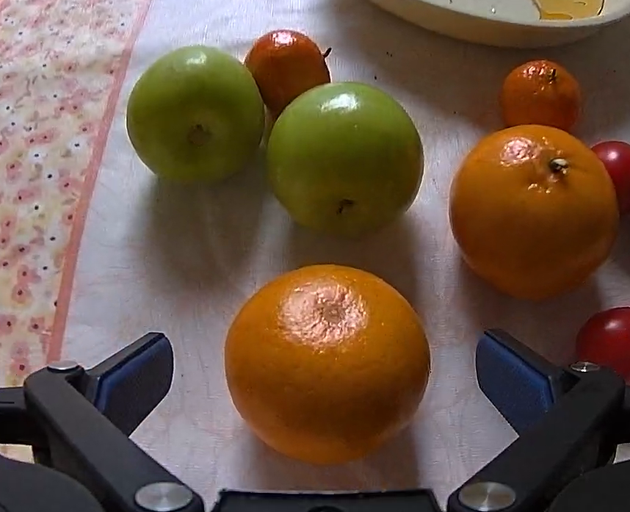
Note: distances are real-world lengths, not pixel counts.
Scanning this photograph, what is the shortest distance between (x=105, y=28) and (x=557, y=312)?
0.875 feet

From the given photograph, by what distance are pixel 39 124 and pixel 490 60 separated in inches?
8.92

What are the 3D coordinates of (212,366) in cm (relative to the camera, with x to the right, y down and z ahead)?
(-3.5, 3.8, 18.5)

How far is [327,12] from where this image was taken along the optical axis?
0.270 m

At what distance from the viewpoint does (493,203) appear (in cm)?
16.6

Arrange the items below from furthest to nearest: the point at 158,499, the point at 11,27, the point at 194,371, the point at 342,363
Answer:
the point at 11,27 → the point at 194,371 → the point at 342,363 → the point at 158,499

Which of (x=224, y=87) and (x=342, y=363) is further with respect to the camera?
(x=224, y=87)

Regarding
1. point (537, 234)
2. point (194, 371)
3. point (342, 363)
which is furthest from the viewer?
point (194, 371)

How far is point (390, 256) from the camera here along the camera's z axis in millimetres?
202

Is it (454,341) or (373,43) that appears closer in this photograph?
(454,341)

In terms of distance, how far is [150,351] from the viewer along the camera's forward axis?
137mm

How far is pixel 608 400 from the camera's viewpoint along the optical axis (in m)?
0.084

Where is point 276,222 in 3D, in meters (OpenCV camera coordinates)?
(-0.015, -0.013, 0.210)

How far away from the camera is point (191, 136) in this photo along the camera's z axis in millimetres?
190

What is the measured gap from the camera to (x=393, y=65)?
0.250 metres

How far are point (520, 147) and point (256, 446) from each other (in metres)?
0.130

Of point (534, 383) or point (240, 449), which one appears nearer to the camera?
point (534, 383)

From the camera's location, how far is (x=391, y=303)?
0.149 m

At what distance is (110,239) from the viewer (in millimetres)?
208

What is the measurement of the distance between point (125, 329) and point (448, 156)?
0.146 metres

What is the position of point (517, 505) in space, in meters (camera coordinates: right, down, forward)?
(0.025, 0.032, 0.061)

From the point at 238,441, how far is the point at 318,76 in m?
0.142

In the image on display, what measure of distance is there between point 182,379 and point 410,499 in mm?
131
